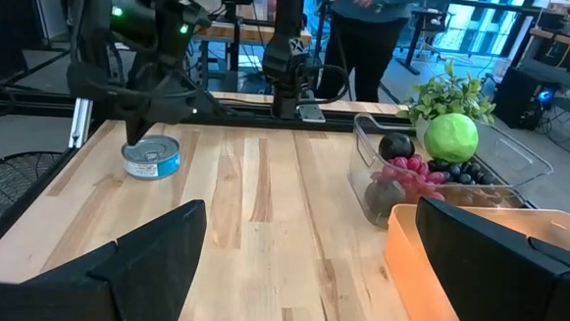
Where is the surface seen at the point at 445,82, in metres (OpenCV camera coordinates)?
(0.311, -0.150, 0.610)

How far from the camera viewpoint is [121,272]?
6.1 centimetres

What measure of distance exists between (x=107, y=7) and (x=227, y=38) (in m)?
1.301

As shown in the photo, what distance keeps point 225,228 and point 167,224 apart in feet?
1.138

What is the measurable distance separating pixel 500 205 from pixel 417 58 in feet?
15.780

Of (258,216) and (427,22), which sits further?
(427,22)

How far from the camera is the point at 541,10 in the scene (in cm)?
332.8

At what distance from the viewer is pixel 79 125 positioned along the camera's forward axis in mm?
550

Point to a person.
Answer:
[369,26]

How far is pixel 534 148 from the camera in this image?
8.999ft

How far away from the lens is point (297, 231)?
0.428 m

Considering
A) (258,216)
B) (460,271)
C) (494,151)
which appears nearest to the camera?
(460,271)

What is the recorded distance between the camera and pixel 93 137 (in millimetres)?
570

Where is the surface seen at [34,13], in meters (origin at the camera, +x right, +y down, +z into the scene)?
(-2.510, -1.474, 3.200)

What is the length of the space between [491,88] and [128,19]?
4.289 m

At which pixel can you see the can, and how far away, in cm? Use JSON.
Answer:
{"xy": [151, 156], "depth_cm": 48.6}

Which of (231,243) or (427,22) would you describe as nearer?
(231,243)

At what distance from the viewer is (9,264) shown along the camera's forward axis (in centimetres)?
33.9

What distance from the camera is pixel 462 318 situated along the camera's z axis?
84 millimetres
